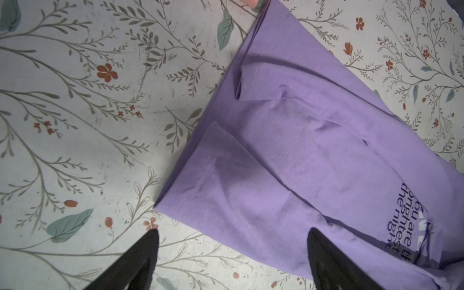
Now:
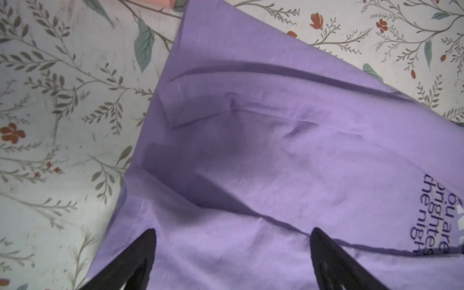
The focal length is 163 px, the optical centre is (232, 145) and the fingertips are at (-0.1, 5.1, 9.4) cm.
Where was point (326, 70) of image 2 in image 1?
[352, 87]
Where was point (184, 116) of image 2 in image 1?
[250, 93]
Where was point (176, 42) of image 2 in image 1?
[250, 35]
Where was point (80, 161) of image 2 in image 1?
[158, 111]
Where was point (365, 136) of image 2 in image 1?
[370, 143]
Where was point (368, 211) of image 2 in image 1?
[362, 203]
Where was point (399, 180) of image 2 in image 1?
[385, 183]
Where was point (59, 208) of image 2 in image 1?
[133, 147]
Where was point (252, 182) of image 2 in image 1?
[286, 160]
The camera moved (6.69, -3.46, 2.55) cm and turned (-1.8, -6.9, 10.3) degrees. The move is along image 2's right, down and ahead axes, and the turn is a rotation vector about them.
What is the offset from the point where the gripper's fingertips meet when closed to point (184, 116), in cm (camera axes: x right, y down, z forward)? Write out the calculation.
Match in image 1: (250, 93)
Lens distortion: small
With the camera's turn undone = (250, 93) rotated by (1.8, 6.9, -10.3) degrees = (260, 82)
Disparity in x = 260 - 184 = 76 px
Pixels from centre = 260 - 232 = 28 px
Depth = (focal length * move right - pixels from centre * move ahead) / disparity = (163 * 6.69 - 28 * 2.55) / 76 = (1090.47 - 71.4) / 76 = 1019.07 / 76 = 13.4 cm
Right of the camera ~ -4.0 cm
Down from the camera ~ -2.2 cm
Offset = (right, down, depth) - fingertips = (-4.0, -2.2, 13.4) - (-0.1, 5.1, 9.4) = (-3.9, -7.3, 4.0) cm
Between the fingers? no
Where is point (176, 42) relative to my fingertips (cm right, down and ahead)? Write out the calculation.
Match in image 1: (250, 35)
Lens distortion: small
With the camera's turn undone = (250, 35) rotated by (1.8, 6.9, -10.3) degrees = (249, 23)
Disparity in x = 249 - 176 = 73 px
Pixels from centre = 249 - 232 = 17 px
Depth = (focal length * move right - pixels from centre * move ahead) / disparity = (163 * 6.69 - 17 * 2.55) / 73 = (1090.47 - 43.35) / 73 = 1047.12 / 73 = 14.3 cm
Right of the camera ~ -5.0 cm
Down from the camera ~ -8.4 cm
Offset = (right, down, depth) - fingertips = (-5.0, -8.4, 14.3) - (-0.1, 5.1, 9.4) = (-4.9, -13.5, 4.9) cm
Between the fingers? no
